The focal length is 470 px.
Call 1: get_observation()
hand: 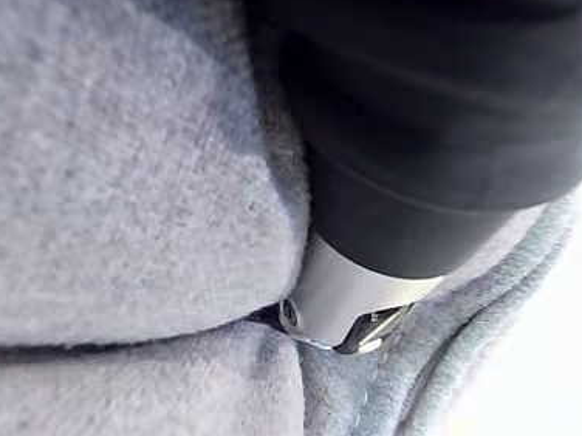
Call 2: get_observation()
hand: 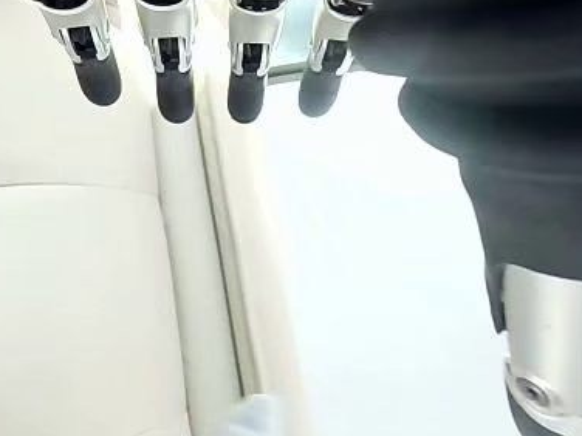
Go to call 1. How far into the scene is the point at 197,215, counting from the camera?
Roughly 2.4 in

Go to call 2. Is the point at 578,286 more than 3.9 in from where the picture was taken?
No

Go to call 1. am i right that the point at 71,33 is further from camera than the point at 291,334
No

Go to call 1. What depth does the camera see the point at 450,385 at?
Roughly 4.1 in

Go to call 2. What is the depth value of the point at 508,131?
Roughly 2.4 in

